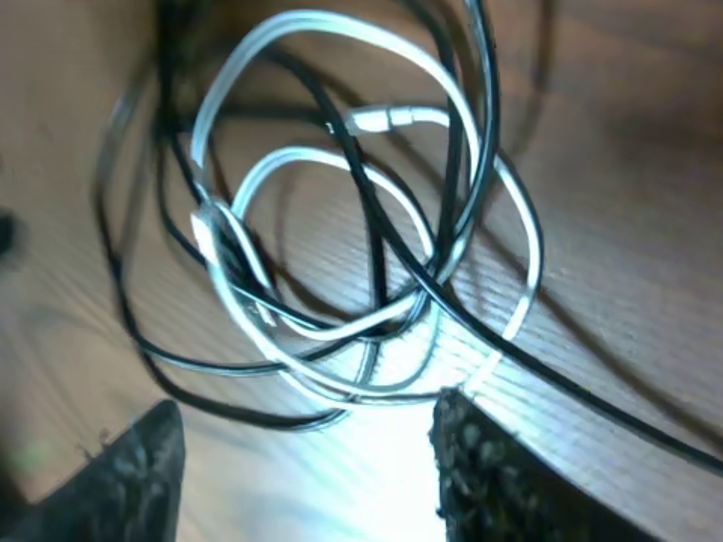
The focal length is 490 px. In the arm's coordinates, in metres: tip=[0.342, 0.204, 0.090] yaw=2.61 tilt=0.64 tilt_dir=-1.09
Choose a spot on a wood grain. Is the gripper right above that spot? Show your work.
Wood grain: at (643, 77)
Spot straight below the gripper: (442, 342)
Offset right in the picture ≈ 0.054 m
Offset up in the picture ≈ 0.083 m
Picture right, in the arm's axes = (cos(yaw), sin(yaw)) = (cos(2.61), sin(2.61)) = (-0.862, 0.507)
Picture up, in the arm's axes = (-sin(yaw), cos(yaw)) = (-0.507, -0.862)
Move = offset right * picture right + offset up * picture up = 0.054 * (-0.862, 0.507) + 0.083 * (-0.507, -0.862) = (-0.089, -0.044) m
Target = tip + move = (0.342, 0.204) + (-0.089, -0.044) = (0.253, 0.160) m
Distance to move = sqrt((-0.089)^2 + (-0.044)^2) = 0.099 m
Lined up (within 0.02 m)? 0.099 >= 0.02, so no
